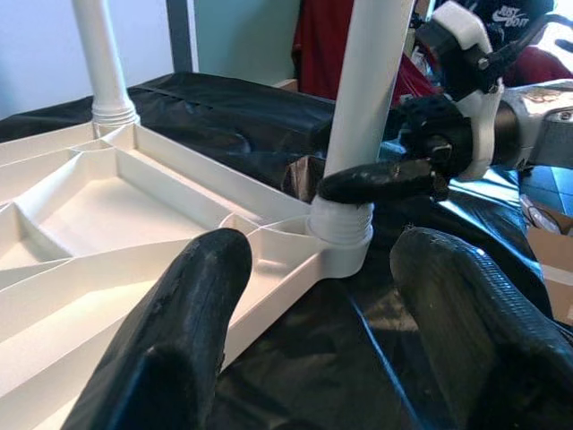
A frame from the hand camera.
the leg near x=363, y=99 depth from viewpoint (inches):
9.1
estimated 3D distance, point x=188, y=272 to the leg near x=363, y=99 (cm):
19.3
